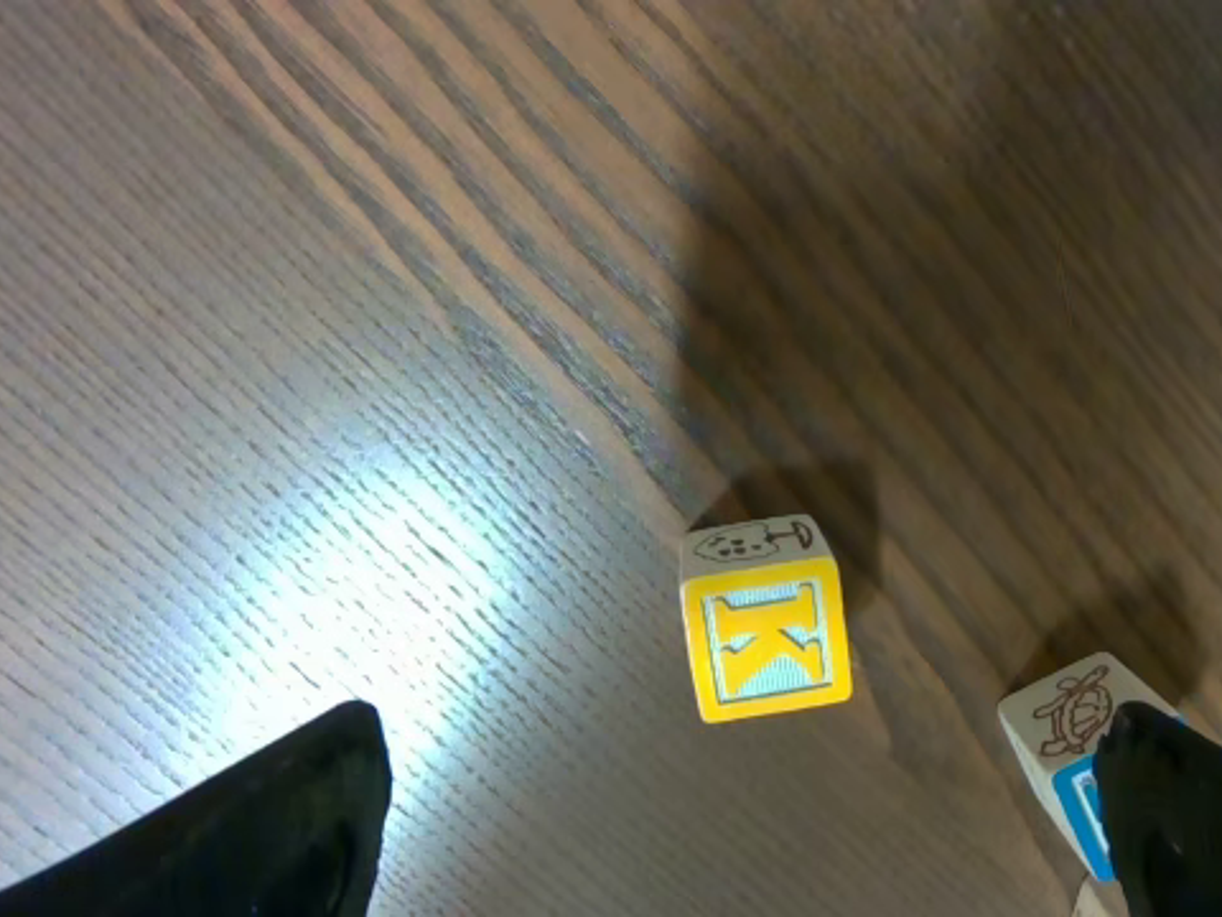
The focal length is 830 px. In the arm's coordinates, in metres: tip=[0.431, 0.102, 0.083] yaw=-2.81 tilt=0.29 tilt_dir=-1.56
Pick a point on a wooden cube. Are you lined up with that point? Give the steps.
Wooden cube: pixel (762, 597)
Going straight down, the gripper lands at: (700, 584)
Error right in the picture ≈ 0.012 m
Error up in the picture ≈ -0.003 m
Picture right, in the arm's axes = (cos(yaw), sin(yaw)) = (cos(-2.81), sin(-2.81)) = (-0.946, -0.326)
Picture up, in the arm's axes = (-sin(yaw), cos(yaw)) = (0.326, -0.946)
Move = error right × picture right + error up × picture up = 0.012 × (-0.946, -0.326) + (-0.003) × (0.326, -0.946) = (-0.012, -0.001) m
New position = tip + move = (0.431, 0.102) + (-0.012, -0.001) = (0.419, 0.101) m
Length of the move = √((-0.012)² + (-0.001)²) = 0.012 m
Lined up (within 0.02 m)? 0.012 < 0.02, so yes
